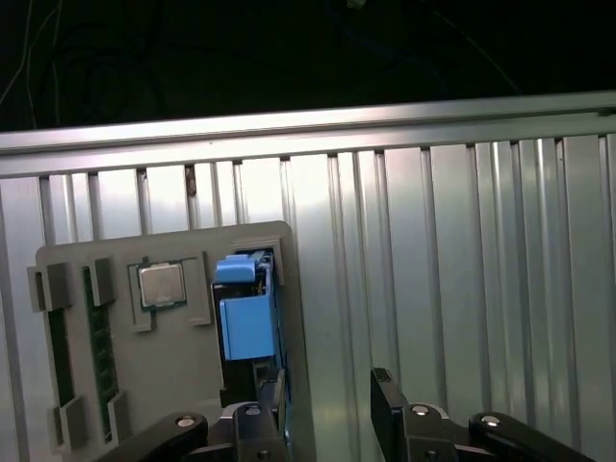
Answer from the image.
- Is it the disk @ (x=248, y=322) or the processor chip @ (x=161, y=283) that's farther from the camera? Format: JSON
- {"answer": "processor chip"}
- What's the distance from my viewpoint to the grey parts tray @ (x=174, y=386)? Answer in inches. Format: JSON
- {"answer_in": 12.3}
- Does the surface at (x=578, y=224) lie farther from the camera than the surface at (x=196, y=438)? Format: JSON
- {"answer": true}
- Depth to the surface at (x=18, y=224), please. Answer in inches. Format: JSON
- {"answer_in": 12.2}
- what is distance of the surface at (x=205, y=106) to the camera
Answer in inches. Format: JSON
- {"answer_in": 45.0}
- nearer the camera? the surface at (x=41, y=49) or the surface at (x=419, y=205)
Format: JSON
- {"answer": "surface at (x=419, y=205)"}
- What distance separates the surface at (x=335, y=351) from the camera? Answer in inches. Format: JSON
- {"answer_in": 12.8}
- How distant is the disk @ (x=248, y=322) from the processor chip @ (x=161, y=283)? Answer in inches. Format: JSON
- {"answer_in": 6.5}
